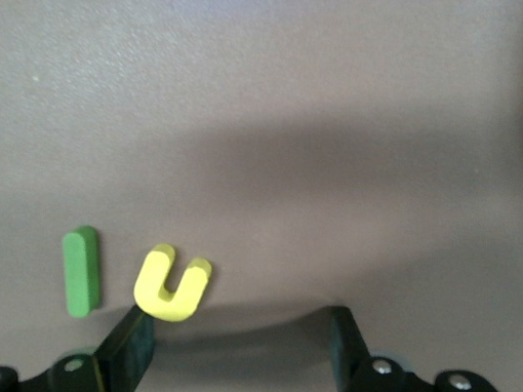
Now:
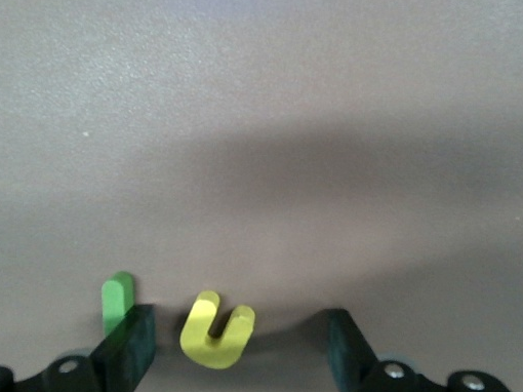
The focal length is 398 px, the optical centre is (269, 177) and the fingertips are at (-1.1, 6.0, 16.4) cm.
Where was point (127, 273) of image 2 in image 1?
[91, 228]
